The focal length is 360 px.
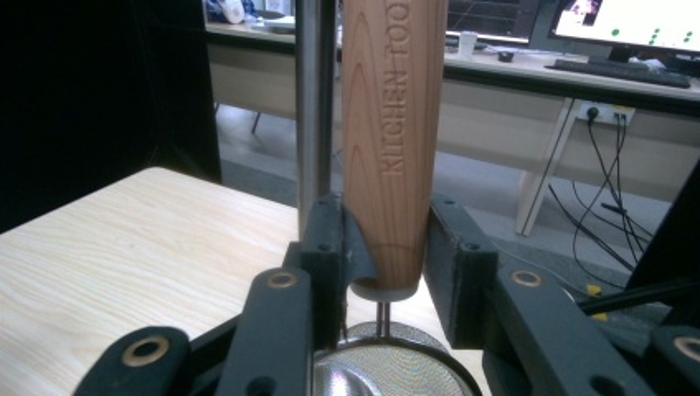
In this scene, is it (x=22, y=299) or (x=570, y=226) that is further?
(x=570, y=226)

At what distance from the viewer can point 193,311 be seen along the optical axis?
0.43m

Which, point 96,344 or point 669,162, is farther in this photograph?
point 669,162

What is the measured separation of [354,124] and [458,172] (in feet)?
7.35

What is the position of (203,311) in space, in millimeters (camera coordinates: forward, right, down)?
(433, -176, 138)

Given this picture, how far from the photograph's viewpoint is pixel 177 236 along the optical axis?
544 mm

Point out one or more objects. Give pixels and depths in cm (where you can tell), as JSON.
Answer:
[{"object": "wooden handle", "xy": [395, 141], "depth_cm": 8.6}, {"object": "strainer", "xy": [388, 363]}]

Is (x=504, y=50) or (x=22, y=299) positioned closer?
(x=22, y=299)

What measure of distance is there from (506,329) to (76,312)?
0.51 metres

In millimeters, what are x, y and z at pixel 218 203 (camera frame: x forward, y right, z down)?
(625, -228, 11)

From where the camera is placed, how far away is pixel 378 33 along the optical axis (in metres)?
0.08

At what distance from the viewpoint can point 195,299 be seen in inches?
17.58

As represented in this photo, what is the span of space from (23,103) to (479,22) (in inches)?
70.79

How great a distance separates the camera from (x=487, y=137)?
150.6 centimetres

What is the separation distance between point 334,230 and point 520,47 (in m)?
1.94

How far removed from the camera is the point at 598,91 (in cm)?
89.3

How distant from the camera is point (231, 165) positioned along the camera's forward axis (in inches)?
83.10

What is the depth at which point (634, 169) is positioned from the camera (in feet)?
4.50
